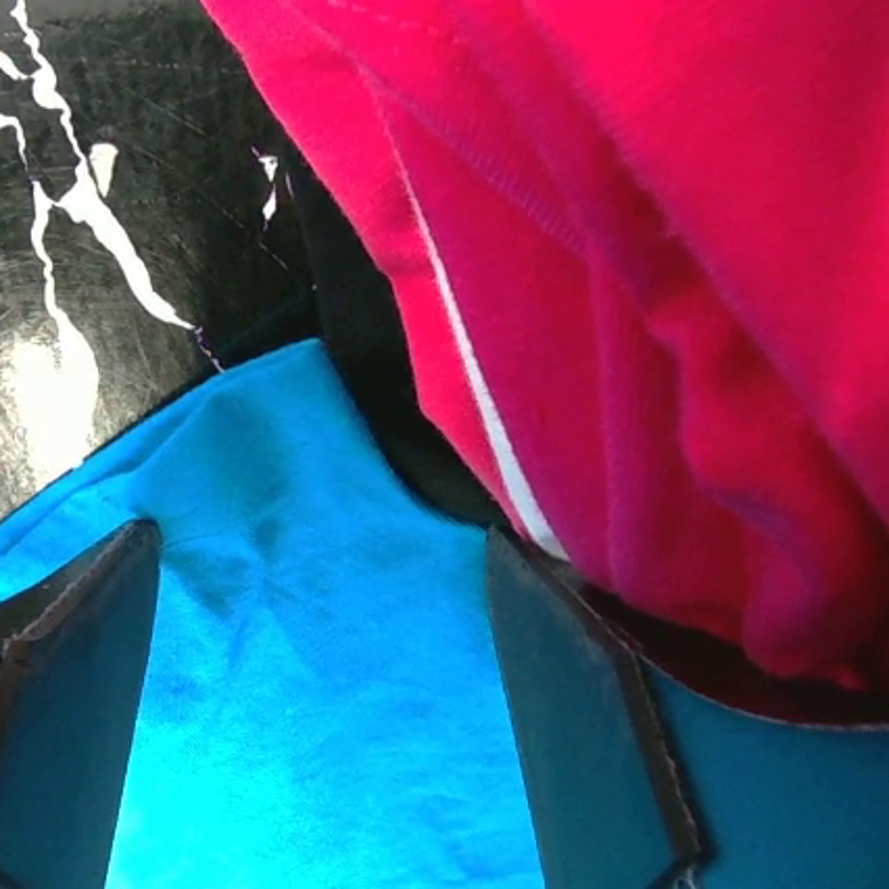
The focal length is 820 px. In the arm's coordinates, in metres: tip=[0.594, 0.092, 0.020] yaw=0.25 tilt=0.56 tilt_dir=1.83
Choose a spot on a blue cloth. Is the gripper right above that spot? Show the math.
Blue cloth: at (326, 760)
Going straight down, the gripper lands at: (317, 541)
Gap right in the picture ≈ 0.001 m
Gap up in the picture ≈ -0.051 m
Picture right, in the arm's axes = (cos(yaw), sin(yaw)) = (cos(0.25), sin(0.25)) = (0.969, 0.247)
Picture up, in the arm's axes = (-sin(yaw), cos(yaw)) = (-0.247, 0.969)
Move = gap right × picture right + gap up × picture up = 0.001 × (0.969, 0.247) + (-0.051) × (-0.247, 0.969) = (0.014, -0.049) m
Goal = tip + move = (0.594, 0.092) + (0.014, -0.049) = (0.608, 0.043) m
Distance to move = √(0.014² + (-0.049)²) = 0.051 m
Lined up (within 0.02 m)? 0.051 ≥ 0.02, so no
